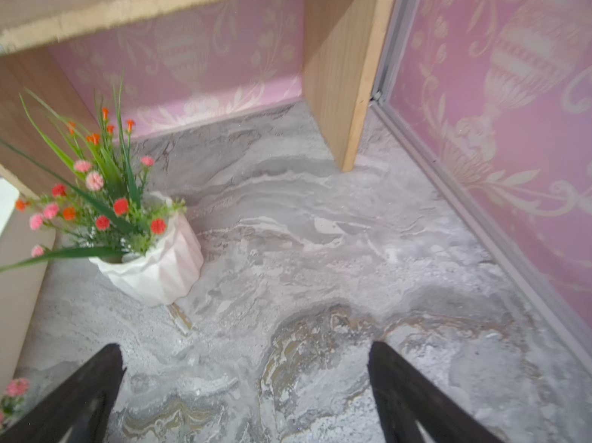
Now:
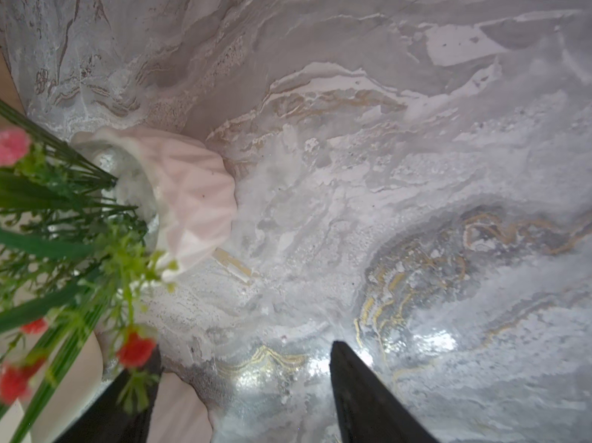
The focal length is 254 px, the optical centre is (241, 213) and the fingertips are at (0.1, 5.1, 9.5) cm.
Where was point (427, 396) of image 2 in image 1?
out of view
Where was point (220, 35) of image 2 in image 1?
[222, 193]
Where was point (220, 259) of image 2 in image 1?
[172, 312]
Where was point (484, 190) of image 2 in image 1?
[340, 295]
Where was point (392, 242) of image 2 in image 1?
[290, 318]
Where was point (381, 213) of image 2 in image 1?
[286, 298]
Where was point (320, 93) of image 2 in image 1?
[264, 229]
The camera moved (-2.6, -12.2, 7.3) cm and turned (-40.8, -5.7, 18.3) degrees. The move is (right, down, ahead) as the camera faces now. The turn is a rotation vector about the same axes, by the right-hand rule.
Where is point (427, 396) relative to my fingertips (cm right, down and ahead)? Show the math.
In image 1: out of view, so can't triangulate
Depth ≈ 16.6 cm
Right of the camera ≈ 12.1 cm
Down from the camera ≈ 11.2 cm
Offset = (right, down, depth) - fingertips = (12.1, 11.2, 16.6) - (0.1, 5.1, 9.5) = (12.0, 6.1, 7.1) cm
Between the fingers? no
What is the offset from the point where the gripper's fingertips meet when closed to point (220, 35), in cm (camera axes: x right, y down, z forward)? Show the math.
In image 1: (222, 193)
Lens distortion: small, but non-square pixels can throw off triangulation
Depth ≈ 18.0 cm
Right of the camera ≈ -1.5 cm
Down from the camera ≈ -11.8 cm
Offset = (right, down, depth) - fingertips = (-1.5, -11.8, 18.0) - (0.1, 5.1, 9.5) = (-1.6, -16.9, 8.5) cm
Between the fingers? no
